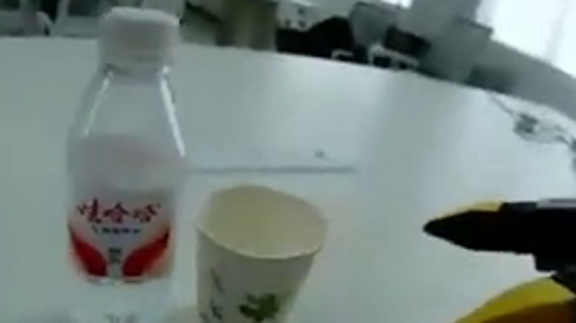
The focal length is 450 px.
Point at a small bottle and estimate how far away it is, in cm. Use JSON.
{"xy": [125, 148], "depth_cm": 17.0}
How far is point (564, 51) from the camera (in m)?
1.992
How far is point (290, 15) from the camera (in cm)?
297.5
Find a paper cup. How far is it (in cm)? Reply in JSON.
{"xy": [262, 237], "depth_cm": 25.3}
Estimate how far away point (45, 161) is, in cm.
39.5
